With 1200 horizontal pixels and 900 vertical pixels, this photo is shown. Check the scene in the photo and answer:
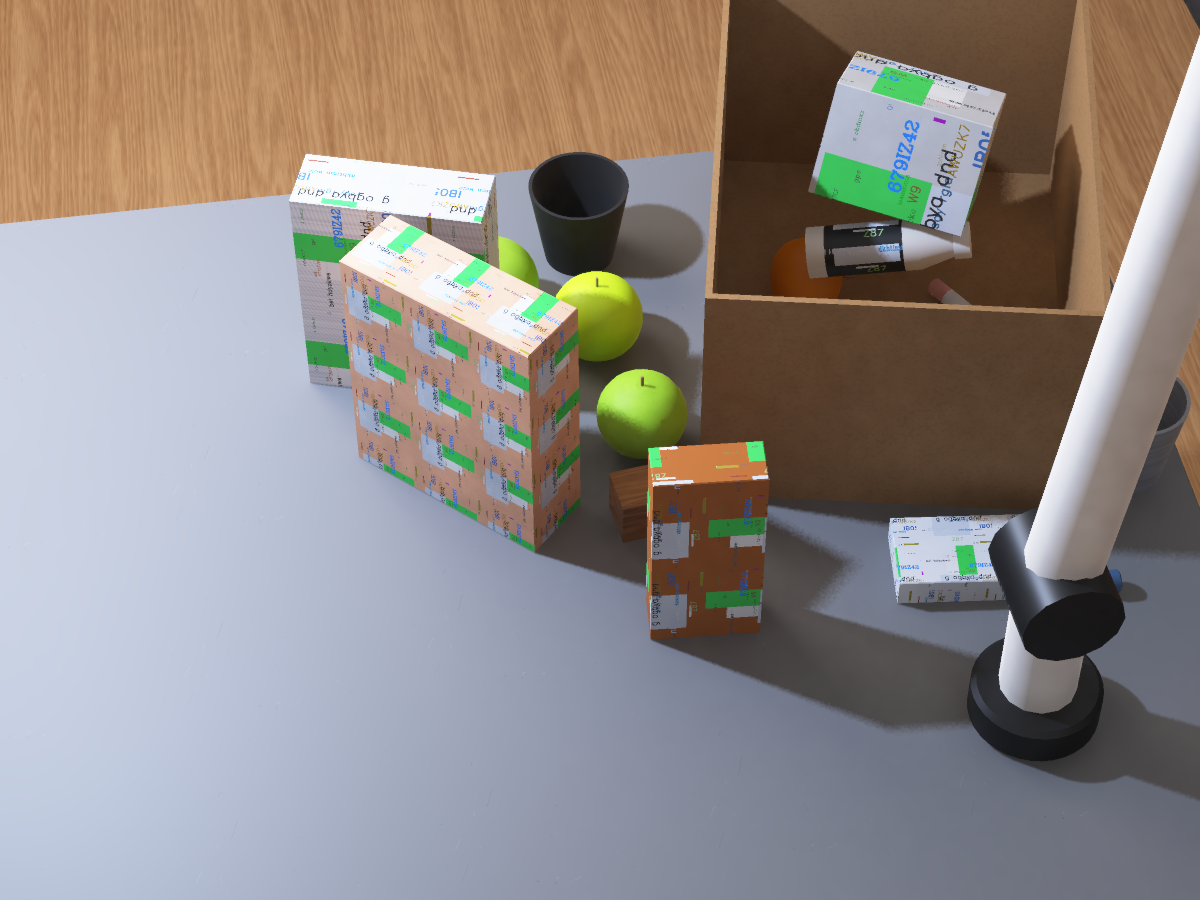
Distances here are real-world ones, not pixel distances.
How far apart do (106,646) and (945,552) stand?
0.65 meters

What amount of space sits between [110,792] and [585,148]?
1.60 meters

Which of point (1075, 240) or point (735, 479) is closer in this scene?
point (735, 479)

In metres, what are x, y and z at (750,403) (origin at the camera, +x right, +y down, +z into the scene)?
(0.116, -0.036, 2.146)

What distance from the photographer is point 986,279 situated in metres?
2.39

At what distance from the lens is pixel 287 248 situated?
2420 millimetres

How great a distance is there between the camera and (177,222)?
2442mm

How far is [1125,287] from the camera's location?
1.75 metres

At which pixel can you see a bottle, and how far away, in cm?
[880, 248], 226.1 cm

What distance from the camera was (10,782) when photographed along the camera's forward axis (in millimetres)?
2042

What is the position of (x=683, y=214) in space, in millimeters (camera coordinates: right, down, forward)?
(73, -207, 2447)

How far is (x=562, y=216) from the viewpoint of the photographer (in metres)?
2.33

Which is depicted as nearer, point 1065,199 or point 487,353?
point 487,353

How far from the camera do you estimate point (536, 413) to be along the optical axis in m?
2.08

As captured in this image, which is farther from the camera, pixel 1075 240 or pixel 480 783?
pixel 1075 240

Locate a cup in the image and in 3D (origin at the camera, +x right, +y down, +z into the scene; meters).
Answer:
(578,210), at (-0.019, -0.208, 2.419)

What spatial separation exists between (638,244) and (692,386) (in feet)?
0.57

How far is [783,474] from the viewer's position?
2.20 meters

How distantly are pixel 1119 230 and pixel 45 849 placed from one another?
1.79 meters
